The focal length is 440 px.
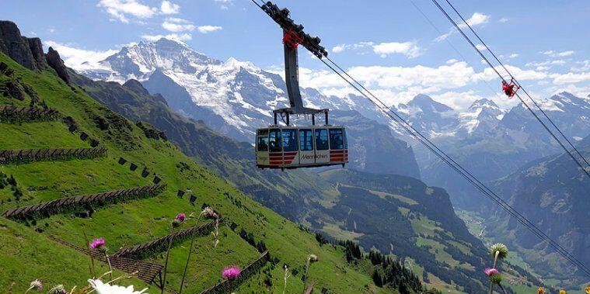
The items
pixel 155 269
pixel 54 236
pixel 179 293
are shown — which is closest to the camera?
pixel 179 293

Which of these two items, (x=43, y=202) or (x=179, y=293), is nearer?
(x=179, y=293)

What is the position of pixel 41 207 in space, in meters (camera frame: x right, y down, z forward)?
(-39.10, 9.34, 67.29)

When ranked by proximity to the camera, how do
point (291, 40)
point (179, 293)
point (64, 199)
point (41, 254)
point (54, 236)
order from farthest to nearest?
point (64, 199) → point (54, 236) → point (41, 254) → point (291, 40) → point (179, 293)

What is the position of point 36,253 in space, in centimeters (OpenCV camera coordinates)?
(-2426, 1000, 4099)

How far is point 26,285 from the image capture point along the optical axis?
3442 cm

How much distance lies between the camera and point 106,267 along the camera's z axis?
4695 centimetres

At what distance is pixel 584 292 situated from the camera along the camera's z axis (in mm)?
6907

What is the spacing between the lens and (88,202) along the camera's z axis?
259ft

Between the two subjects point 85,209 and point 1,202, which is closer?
point 1,202

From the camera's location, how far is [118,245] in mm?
72273

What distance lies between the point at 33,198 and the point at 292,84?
5763 centimetres

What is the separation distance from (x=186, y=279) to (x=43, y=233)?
23051mm

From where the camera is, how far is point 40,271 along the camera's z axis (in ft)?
124

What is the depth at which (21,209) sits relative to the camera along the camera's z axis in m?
62.5

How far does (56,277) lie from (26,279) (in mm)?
4387

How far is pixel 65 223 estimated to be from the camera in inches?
2693

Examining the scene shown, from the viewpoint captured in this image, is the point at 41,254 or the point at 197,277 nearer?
the point at 41,254

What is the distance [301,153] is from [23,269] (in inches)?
979

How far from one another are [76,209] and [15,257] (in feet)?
131

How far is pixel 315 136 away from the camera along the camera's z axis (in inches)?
1474

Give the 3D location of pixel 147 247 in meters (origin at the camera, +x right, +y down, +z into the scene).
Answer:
(-25.47, 17.28, 75.21)

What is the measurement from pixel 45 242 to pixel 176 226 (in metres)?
44.9
